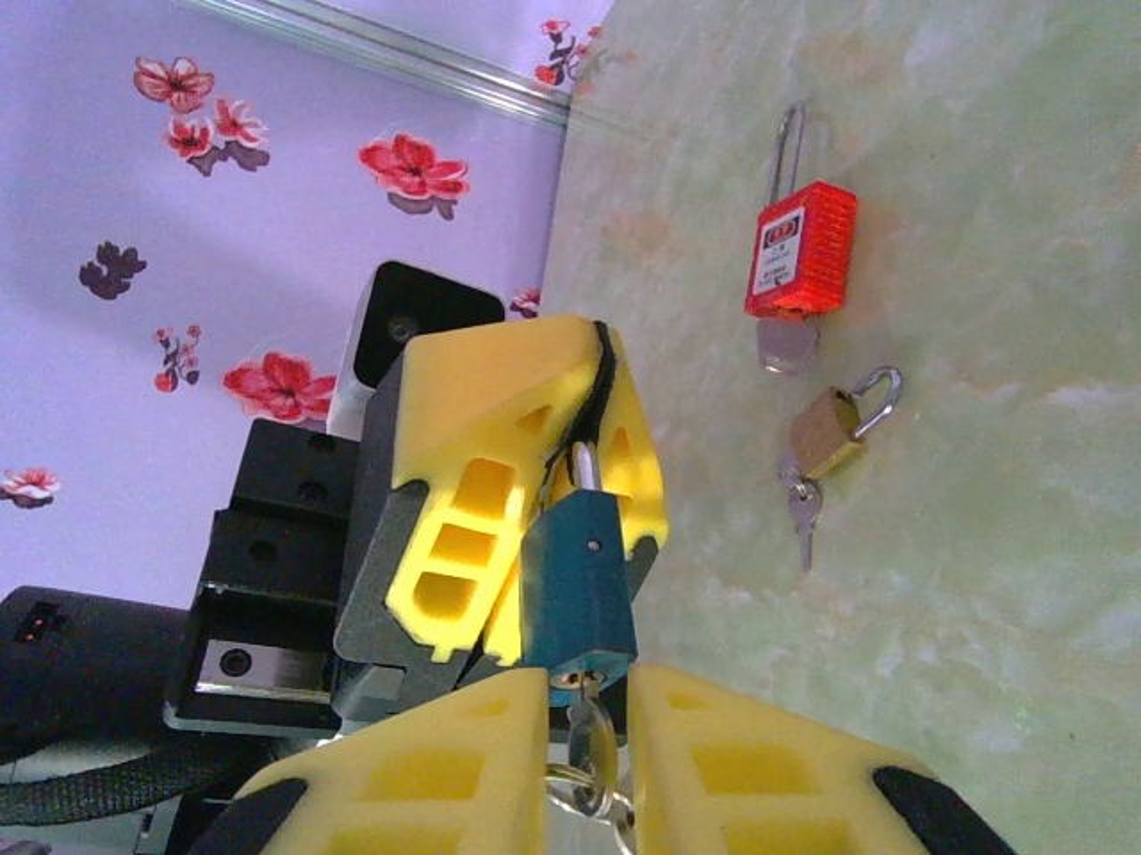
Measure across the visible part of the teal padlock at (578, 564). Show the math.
Actual size ~ 3.8 cm
Edges: (578, 444), (578, 699)
Size in the image = 699 - 444 = 255 px
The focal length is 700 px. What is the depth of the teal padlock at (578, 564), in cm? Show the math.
Depth = focal length * actual size / size in the image = 700 * 3.8 / 255 = 10.4 cm
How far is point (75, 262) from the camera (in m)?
0.636
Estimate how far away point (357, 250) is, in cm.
72.8
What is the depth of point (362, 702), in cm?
13.4
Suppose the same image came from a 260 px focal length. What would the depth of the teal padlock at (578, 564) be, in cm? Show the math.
Depth = focal length * actual size / size in the image = 260 * 3.8 / 255 = 3.9 cm
